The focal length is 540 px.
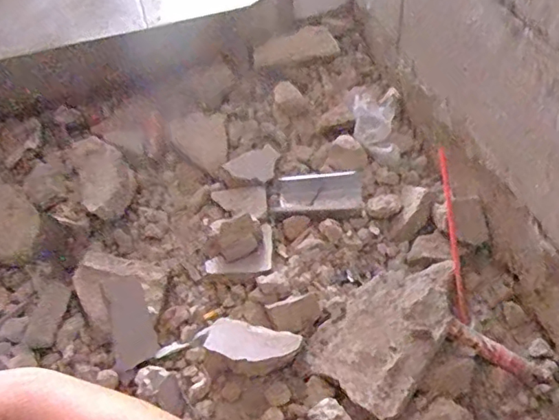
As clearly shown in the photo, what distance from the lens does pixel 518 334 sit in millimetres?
706

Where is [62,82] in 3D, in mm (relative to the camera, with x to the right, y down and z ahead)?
(-386, -227, 985)

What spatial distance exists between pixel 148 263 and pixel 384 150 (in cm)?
43.3

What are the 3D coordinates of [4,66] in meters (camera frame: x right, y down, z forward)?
(-0.474, -0.247, 0.956)

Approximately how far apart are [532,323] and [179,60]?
777 mm

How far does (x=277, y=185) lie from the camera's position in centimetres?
92.1

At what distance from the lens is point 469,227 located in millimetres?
768

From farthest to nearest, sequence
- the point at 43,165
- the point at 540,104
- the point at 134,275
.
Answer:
the point at 43,165
the point at 134,275
the point at 540,104

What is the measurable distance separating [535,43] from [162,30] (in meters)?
0.673

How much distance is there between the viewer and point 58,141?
101.6 cm

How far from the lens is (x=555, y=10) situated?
54.7cm

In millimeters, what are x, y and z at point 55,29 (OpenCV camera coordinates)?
(-419, -337, 1039)

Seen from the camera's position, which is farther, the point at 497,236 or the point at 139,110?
the point at 139,110

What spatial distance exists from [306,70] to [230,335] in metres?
0.525

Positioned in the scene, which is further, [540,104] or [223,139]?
[223,139]

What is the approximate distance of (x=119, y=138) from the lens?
1058 mm

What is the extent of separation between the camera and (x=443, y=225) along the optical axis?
79.3 centimetres

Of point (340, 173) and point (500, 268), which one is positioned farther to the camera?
point (340, 173)

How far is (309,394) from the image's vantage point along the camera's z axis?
2.194 ft

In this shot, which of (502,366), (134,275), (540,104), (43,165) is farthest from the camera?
(43,165)

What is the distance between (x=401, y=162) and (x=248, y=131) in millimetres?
294

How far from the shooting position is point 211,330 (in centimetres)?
72.8

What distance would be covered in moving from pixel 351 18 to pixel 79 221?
580 millimetres
